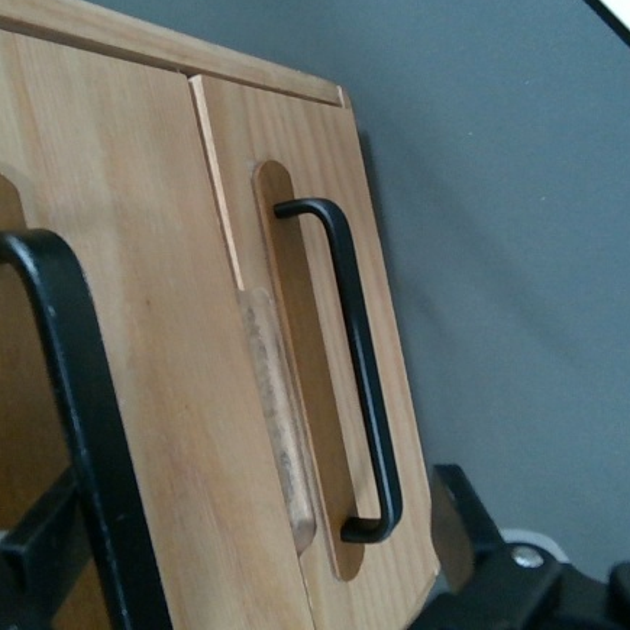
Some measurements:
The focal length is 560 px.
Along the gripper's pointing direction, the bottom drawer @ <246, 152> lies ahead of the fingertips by 4.7 inches.
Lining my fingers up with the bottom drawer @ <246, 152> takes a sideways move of 0.5 inches to the left.
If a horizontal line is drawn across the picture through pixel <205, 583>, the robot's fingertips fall above it.
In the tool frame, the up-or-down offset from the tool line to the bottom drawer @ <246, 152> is 3.9 inches up.
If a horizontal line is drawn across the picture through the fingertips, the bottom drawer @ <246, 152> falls above it.
